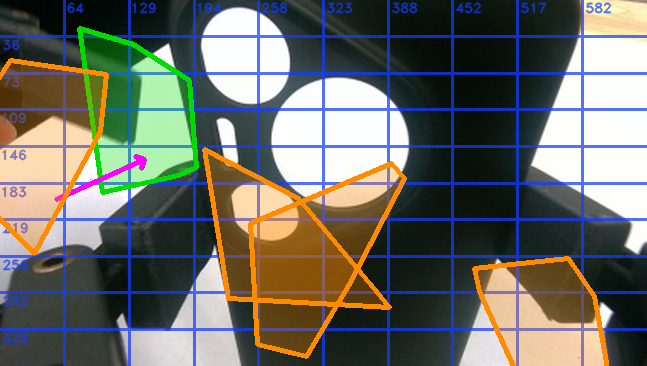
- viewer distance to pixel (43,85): 10.6cm
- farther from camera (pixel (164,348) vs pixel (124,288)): pixel (164,348)
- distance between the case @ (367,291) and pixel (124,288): 5.7cm
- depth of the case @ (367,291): 8.9cm
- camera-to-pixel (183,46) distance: 7.0cm
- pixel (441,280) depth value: 8.7cm
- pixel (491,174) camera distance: 7.1cm
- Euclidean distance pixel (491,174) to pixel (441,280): 3.2cm
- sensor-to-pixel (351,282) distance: 8.8cm
